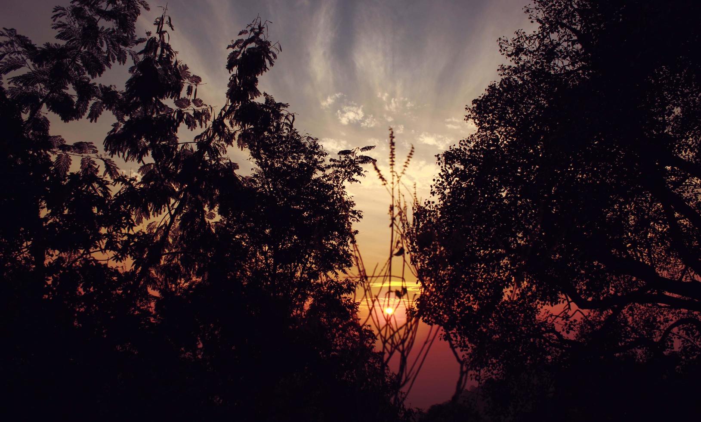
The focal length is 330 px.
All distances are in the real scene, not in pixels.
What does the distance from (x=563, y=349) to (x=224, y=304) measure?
12.7m

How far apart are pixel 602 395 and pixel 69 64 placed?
80.1 feet

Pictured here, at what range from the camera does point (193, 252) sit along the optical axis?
13.8m

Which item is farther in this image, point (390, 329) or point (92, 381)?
point (92, 381)

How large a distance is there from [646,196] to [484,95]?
6.57m

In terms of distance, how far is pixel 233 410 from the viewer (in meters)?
11.9

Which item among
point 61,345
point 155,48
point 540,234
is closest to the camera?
point 61,345

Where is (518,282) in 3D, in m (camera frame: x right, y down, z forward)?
(1.58, 0.67, 3.14)

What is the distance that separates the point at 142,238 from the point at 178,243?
3337 millimetres

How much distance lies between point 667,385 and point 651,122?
9.01 metres

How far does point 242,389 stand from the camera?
40.7ft

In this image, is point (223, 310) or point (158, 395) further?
point (223, 310)

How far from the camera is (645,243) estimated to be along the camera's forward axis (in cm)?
1175

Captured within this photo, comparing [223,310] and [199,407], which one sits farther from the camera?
[223,310]

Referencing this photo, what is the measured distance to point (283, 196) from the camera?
16.3 meters

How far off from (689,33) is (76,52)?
2155cm

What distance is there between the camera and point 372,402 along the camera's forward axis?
14.1 ft

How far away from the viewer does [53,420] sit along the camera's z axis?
27.5 feet

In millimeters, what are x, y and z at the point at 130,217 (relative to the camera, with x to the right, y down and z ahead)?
(-7656, 217, 11617)

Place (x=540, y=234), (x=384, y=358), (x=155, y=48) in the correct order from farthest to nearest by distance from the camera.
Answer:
(x=155, y=48) → (x=540, y=234) → (x=384, y=358)

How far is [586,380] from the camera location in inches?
466

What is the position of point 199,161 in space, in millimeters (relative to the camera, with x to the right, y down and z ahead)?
(-6353, -2096, 14102)

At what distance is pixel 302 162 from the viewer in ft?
56.4
